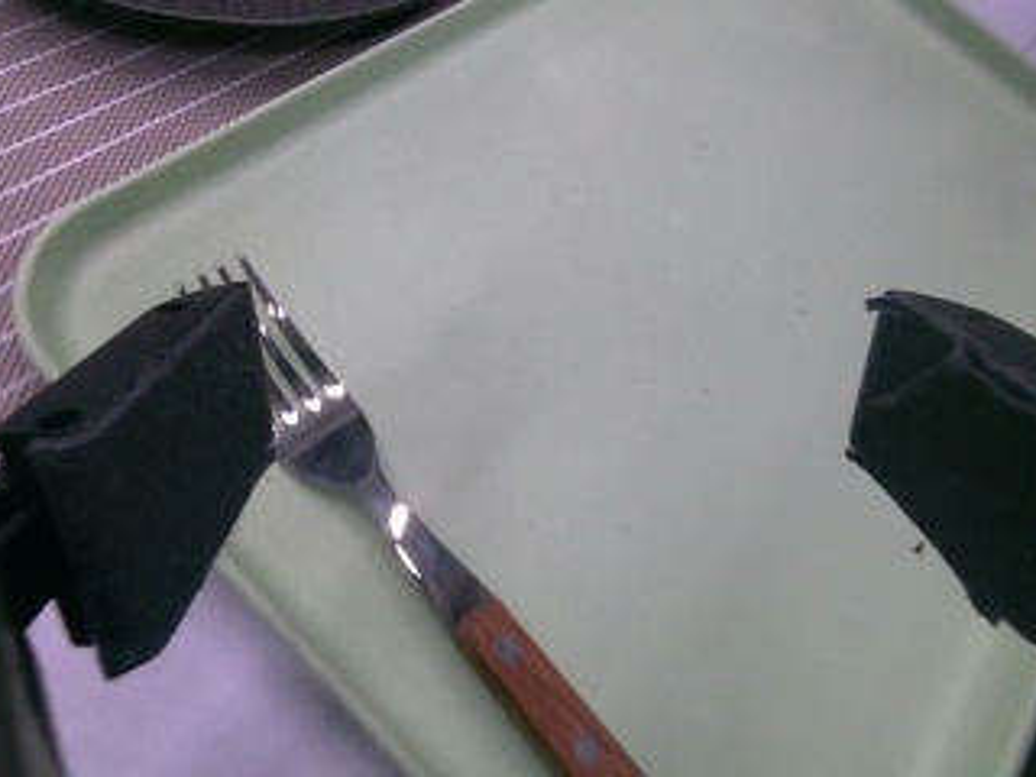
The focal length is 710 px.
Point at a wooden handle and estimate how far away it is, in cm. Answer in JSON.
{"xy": [558, 720], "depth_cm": 15.6}
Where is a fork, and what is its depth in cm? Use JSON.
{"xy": [322, 428], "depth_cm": 18.0}
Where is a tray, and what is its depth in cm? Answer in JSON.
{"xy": [574, 215], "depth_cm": 22.9}
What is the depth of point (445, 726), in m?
0.158
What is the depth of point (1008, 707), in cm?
18.7
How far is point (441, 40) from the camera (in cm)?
24.0
